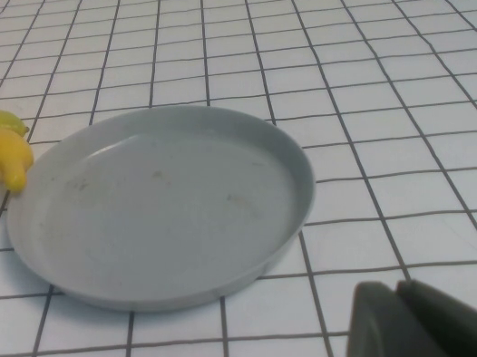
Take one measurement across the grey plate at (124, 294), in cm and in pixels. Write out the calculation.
True size ≈ 18.6 cm
Opposite edges: (7, 226), (313, 192)
Size in the image = √((313 - 7)² + (226 - 192)²) = 308 px
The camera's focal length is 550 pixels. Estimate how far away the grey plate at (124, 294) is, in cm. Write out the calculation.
Depth = focal length · true size / size in the image = 550 · 18.6 / 308 = 33.2 cm
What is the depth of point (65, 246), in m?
0.339
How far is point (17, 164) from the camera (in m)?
0.356
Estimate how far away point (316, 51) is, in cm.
50.1
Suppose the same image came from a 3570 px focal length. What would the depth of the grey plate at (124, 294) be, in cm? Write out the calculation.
Depth = focal length · true size / size in the image = 3570 · 18.6 / 308 = 215.6 cm
